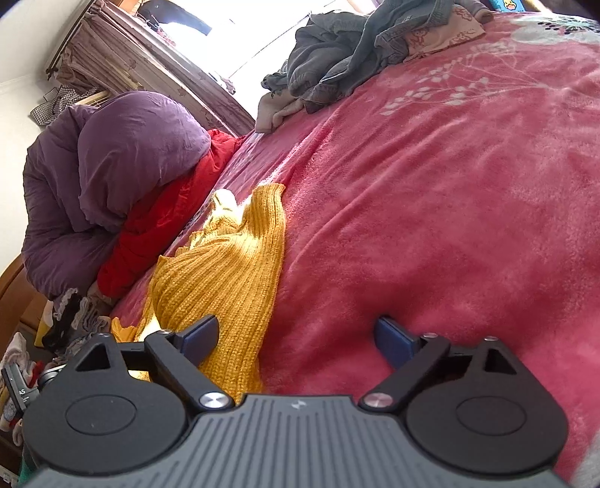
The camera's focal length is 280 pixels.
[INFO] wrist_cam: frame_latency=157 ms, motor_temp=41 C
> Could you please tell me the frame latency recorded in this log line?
The recorded frame latency is 157 ms.
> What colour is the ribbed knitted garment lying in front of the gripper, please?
The ribbed knitted garment is mustard yellow.
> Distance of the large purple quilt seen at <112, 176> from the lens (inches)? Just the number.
23.6
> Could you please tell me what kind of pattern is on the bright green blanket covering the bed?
The blanket covering the bed is actually pinkish red rather than green, and it has a pale leafy pattern.
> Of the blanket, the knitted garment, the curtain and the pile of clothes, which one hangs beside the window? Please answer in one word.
Curtain
